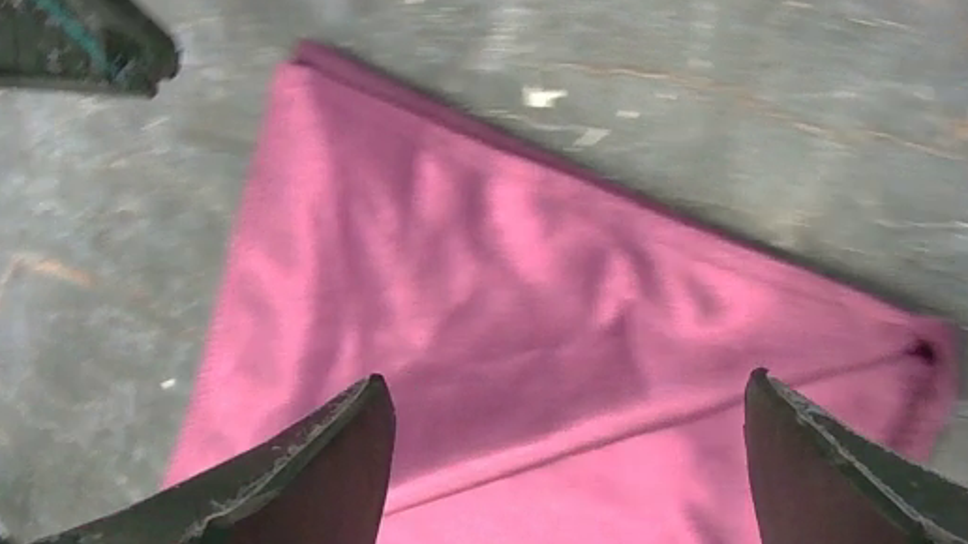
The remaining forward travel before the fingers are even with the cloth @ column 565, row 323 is 0.07 m.
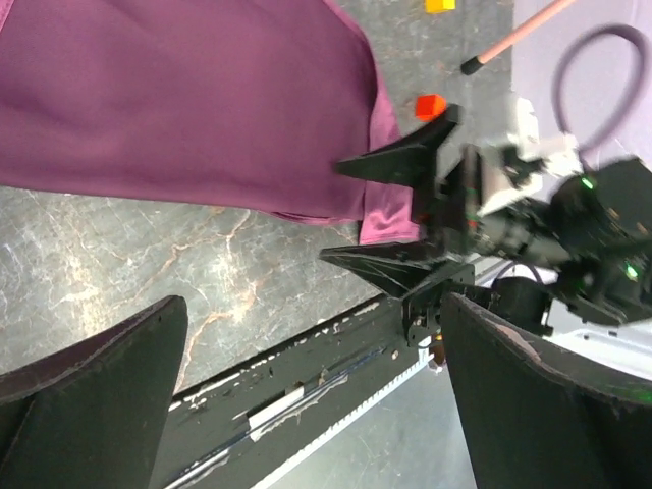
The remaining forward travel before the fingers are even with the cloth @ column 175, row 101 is 0.19 m.
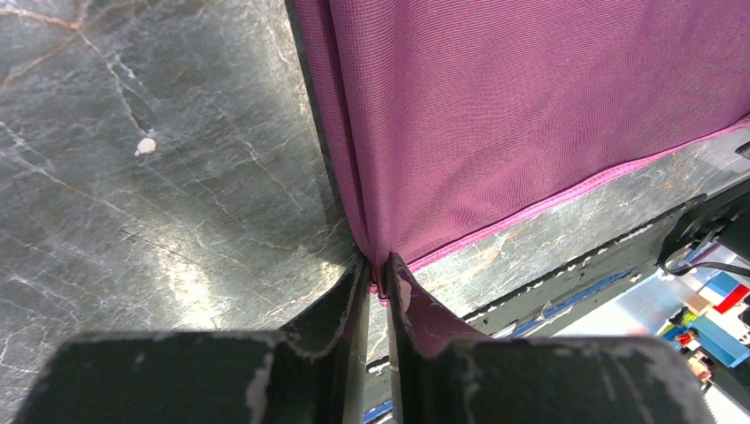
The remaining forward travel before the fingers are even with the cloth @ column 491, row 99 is 0.03 m.
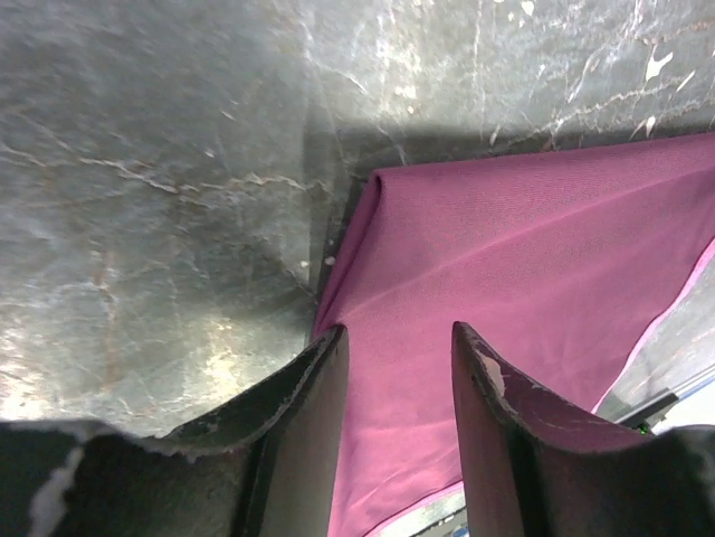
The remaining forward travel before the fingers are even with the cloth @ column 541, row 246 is 0.04 m.
